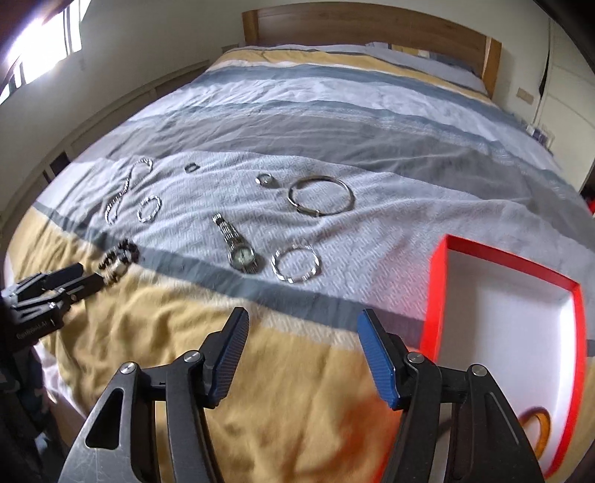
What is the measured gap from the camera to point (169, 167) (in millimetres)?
294

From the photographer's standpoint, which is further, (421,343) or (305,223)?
(305,223)

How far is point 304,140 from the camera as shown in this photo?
307 millimetres

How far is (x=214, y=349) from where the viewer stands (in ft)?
0.26

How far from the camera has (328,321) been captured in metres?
0.16

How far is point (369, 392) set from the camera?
125 millimetres

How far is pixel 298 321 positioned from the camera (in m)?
0.16

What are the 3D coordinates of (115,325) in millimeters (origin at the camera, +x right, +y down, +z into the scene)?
(-171, 65, 150)

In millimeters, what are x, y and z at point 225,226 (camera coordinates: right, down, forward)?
(-75, -27, 213)

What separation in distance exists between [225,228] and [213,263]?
41mm

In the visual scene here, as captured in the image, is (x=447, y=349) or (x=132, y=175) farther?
(x=132, y=175)

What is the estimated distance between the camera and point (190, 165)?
11.40 inches

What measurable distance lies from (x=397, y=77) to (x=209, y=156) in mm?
890

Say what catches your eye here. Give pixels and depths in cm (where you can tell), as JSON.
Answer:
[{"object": "large bangle", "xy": [321, 194]}, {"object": "amber ring", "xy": [535, 421]}, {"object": "thin bracelet", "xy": [295, 264]}, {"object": "small ring", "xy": [265, 181]}, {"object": "watch", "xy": [238, 248], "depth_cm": 19.8}, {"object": "red box", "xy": [438, 298], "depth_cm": 13.1}]

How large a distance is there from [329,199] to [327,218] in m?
0.03

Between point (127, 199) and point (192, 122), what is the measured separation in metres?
0.27

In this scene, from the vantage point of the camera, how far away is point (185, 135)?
14.64 inches
